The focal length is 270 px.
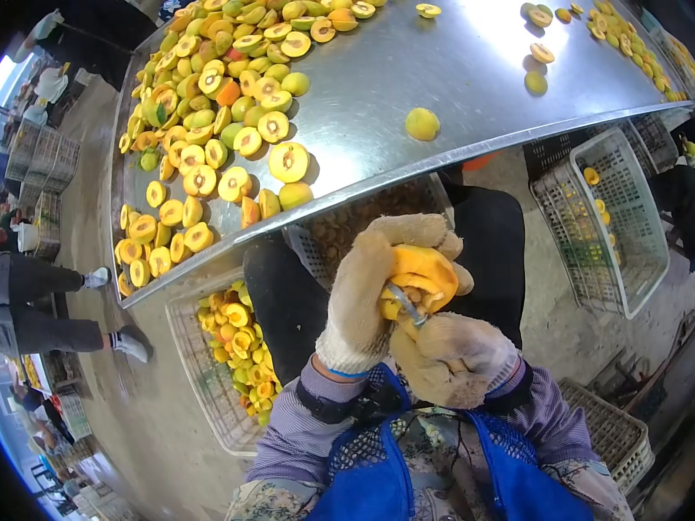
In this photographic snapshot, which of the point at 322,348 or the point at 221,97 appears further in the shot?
the point at 221,97

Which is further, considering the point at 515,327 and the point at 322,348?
the point at 515,327

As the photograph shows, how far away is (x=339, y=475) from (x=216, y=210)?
1.628 feet

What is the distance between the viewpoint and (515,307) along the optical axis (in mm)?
367

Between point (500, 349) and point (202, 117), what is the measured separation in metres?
0.645

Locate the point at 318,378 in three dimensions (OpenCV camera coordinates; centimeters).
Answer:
(-2.8, 11.0, 23.1)

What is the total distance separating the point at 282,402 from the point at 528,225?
84.6 centimetres

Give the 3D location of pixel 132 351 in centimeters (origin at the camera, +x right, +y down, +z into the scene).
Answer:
(-106.9, 45.7, 94.2)

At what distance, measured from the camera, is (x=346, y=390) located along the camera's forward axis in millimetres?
233

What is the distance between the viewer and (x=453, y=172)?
0.732 metres

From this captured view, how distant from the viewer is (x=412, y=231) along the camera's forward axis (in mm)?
171

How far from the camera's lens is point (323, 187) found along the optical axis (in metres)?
0.462

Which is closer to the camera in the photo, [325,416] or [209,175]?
[325,416]

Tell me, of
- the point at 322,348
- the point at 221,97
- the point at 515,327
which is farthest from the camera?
the point at 221,97

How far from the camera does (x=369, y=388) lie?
266mm

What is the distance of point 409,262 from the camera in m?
0.174

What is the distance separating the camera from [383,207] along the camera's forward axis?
2.365 feet

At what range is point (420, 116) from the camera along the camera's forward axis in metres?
0.393

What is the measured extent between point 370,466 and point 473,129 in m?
0.519

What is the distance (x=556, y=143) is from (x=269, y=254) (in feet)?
3.256

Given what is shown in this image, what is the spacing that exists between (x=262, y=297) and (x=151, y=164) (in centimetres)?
50.0

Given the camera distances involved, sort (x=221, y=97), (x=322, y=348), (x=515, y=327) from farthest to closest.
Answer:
(x=221, y=97) > (x=515, y=327) > (x=322, y=348)

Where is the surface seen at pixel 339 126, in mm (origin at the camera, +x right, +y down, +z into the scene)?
(-17, -243, 444)
